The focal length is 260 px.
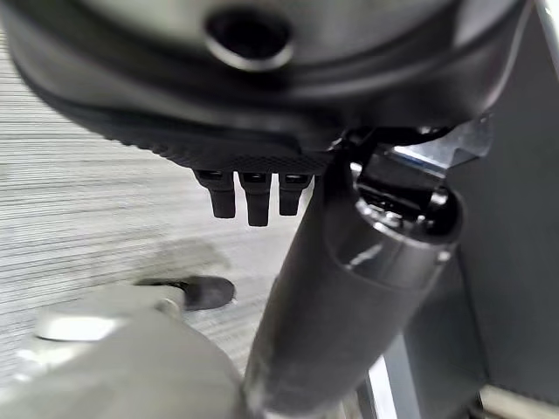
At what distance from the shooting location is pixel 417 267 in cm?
6.0

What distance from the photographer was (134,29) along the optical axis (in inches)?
1.56

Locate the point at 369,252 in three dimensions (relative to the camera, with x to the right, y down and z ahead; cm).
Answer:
(1.8, 0.8, 6.0)

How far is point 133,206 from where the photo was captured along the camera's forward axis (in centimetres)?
53.1

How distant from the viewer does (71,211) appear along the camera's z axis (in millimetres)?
490

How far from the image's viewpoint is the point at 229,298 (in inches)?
22.41

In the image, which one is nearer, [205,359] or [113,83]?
[113,83]

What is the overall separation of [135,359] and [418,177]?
221 mm

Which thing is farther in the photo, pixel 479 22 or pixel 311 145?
pixel 311 145

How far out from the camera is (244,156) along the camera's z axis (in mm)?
72

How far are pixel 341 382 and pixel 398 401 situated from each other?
583 mm

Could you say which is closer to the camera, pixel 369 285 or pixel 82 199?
pixel 369 285

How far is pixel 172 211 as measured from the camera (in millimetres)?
558

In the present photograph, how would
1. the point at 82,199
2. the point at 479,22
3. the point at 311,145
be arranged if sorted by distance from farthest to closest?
the point at 82,199
the point at 311,145
the point at 479,22

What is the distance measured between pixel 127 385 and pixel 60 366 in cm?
7.1

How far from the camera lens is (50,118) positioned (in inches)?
19.56

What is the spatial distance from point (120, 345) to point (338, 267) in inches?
8.70

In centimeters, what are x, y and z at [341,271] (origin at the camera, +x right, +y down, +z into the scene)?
(1.2, 1.3, 6.5)

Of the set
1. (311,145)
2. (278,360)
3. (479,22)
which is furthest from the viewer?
(278,360)

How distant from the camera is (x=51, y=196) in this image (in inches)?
18.94

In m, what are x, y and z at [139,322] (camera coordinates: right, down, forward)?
(-0.139, 0.094, 0.242)

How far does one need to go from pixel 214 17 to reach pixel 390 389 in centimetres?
64.3

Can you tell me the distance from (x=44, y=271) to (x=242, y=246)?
1.154 ft
